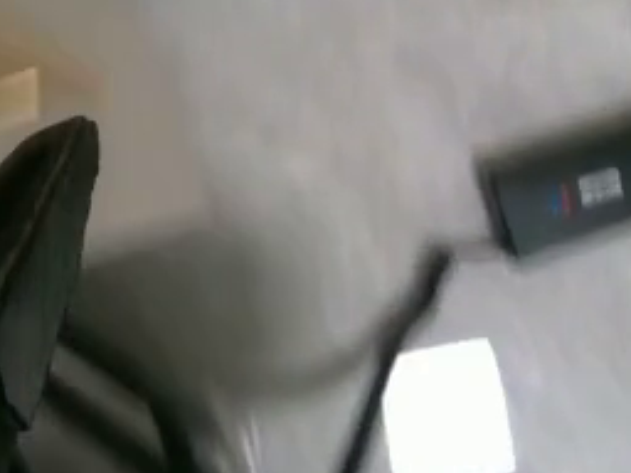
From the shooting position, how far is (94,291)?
2.579 feet

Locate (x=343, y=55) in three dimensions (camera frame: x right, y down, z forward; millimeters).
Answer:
(28, -177, 774)

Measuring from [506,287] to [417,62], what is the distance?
0.24 metres

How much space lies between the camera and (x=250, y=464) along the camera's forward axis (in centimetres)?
80.9

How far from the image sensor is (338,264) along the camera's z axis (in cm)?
79.0

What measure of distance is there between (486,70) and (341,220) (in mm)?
211

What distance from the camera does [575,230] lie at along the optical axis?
77.5cm

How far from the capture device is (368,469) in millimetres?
802

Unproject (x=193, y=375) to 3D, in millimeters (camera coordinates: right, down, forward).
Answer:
(-116, 133, 796)

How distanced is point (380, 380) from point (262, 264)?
0.533ft

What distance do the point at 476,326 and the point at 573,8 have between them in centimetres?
33.4

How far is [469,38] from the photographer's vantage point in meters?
0.79

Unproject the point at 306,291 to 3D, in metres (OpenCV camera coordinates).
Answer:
(-0.007, 0.053, 0.791)

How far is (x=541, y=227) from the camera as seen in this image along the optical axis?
2.510 feet

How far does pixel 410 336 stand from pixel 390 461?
0.402 feet

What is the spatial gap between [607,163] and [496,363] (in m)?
0.22

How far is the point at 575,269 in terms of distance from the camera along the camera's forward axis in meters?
0.79

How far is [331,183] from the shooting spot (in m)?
0.78
